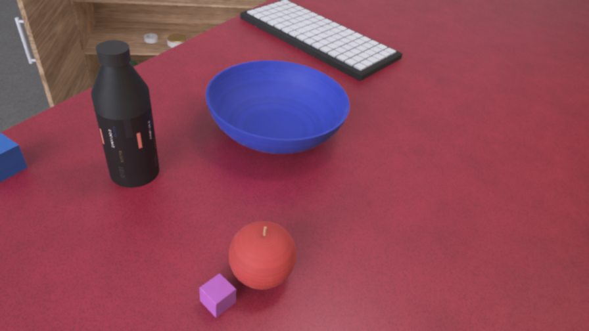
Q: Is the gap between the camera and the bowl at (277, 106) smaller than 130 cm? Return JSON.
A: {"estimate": true}
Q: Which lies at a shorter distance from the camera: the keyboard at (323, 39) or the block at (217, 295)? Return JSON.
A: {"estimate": "block"}
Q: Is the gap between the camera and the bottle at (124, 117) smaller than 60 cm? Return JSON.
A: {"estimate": true}
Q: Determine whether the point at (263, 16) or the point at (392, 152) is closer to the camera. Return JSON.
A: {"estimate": "point at (392, 152)"}
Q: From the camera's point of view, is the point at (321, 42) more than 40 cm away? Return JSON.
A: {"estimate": true}
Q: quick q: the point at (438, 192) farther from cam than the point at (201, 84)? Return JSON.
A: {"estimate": false}
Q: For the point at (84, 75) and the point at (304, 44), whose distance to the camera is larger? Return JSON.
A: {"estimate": "point at (84, 75)"}
